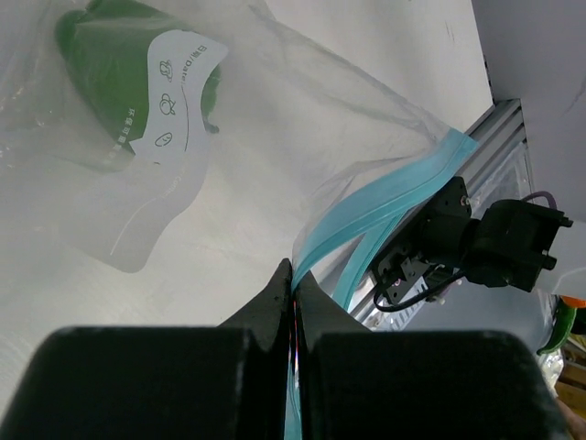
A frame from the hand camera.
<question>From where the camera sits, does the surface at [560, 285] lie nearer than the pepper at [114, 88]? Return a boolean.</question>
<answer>False</answer>
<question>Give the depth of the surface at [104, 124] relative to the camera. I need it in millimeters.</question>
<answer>The camera is 242 millimeters from the surface at [104, 124].</answer>
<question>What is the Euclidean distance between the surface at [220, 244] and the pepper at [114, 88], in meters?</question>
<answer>Estimated: 0.139 meters.</answer>
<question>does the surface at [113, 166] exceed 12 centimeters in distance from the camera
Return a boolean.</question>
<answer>True</answer>
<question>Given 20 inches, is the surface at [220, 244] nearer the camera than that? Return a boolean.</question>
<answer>True</answer>
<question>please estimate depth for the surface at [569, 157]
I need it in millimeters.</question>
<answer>The camera is 586 millimeters from the surface at [569, 157].</answer>
